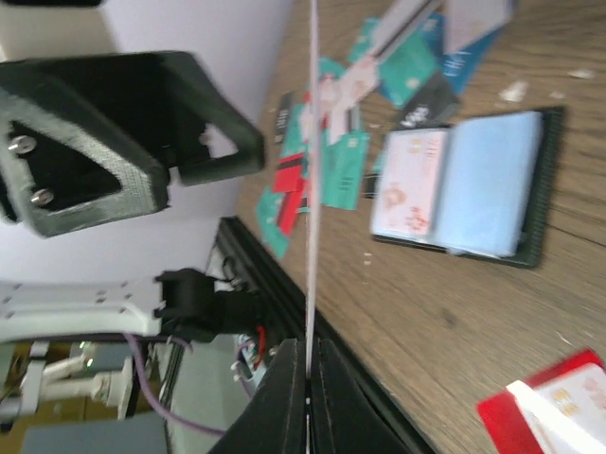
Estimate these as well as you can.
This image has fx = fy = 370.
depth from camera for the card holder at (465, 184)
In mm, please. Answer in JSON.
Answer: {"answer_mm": 268}
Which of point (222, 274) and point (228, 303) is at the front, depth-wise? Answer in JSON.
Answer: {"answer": "point (228, 303)"}
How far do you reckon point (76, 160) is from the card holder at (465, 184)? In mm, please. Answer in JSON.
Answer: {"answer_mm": 243}
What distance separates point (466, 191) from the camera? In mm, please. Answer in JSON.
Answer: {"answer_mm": 267}
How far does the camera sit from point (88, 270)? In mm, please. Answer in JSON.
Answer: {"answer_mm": 733}
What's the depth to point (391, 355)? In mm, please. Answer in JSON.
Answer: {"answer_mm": 322}
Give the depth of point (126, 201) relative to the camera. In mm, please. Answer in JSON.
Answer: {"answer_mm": 122}
